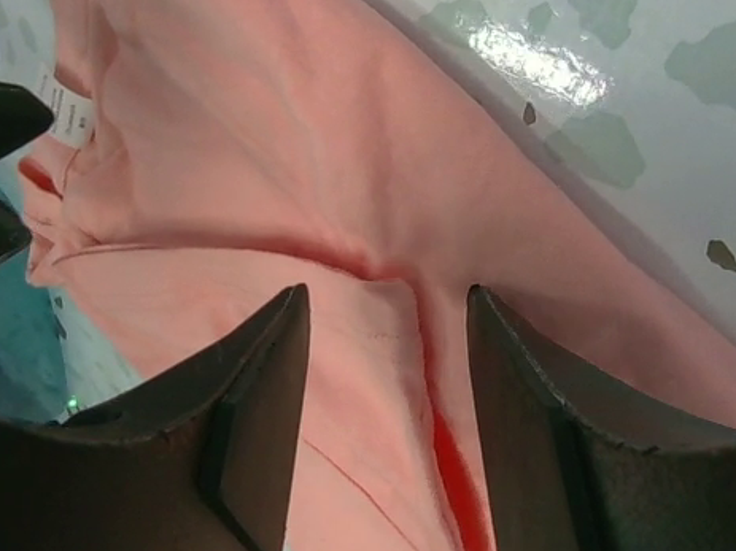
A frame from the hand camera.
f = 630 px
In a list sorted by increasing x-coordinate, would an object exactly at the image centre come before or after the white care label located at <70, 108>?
After

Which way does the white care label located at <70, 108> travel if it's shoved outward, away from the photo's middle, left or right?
Left

